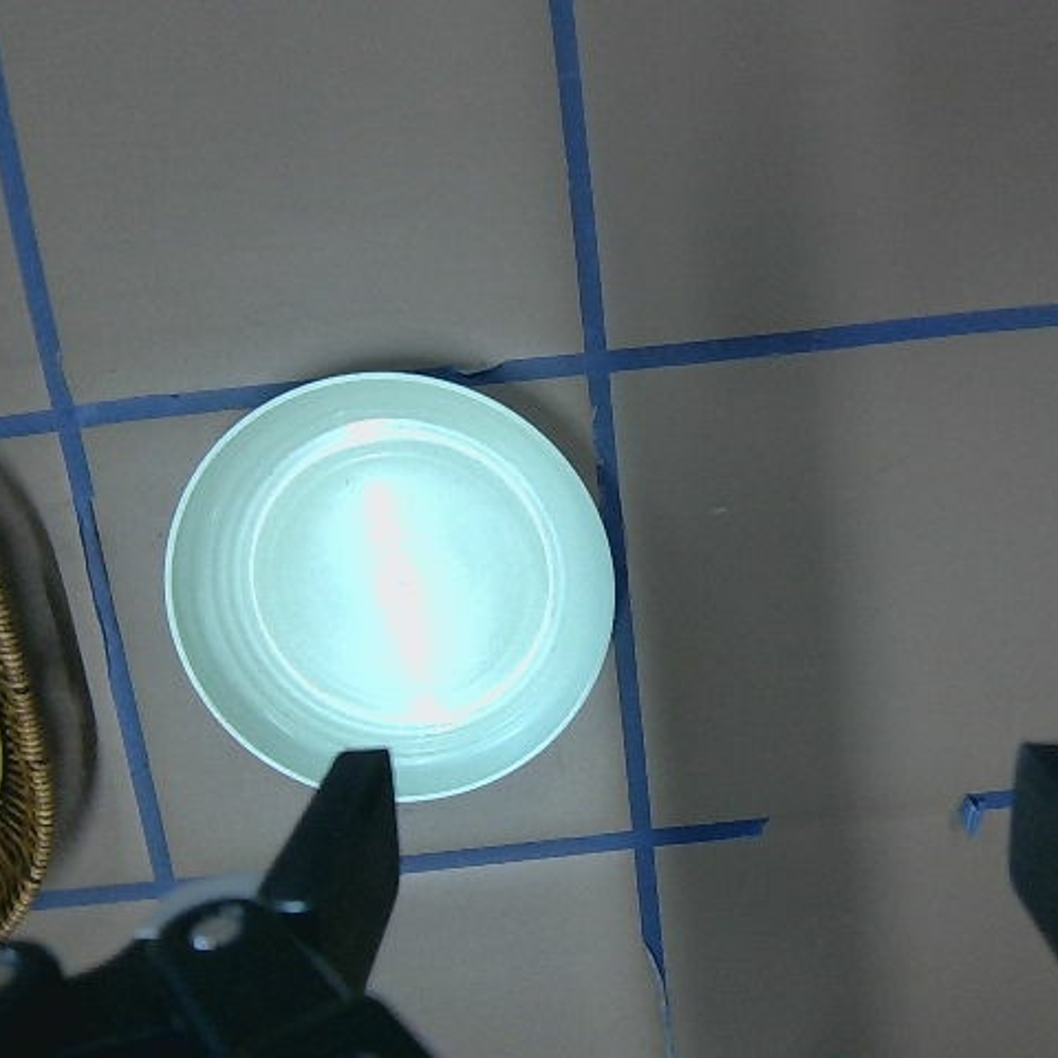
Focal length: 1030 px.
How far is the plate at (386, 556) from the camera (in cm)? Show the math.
Actual size ≈ 19.8 cm
Edges: (167, 547), (611, 621)
Size in the image = √((611 − 167)² + (621 − 547)²) = 450 px
Depth = focal length × actual size ÷ size in the image = 1030 × 19.8 ÷ 450 = 45.3 cm
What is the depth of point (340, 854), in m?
0.118
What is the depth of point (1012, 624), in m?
0.497
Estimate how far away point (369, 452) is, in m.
0.458
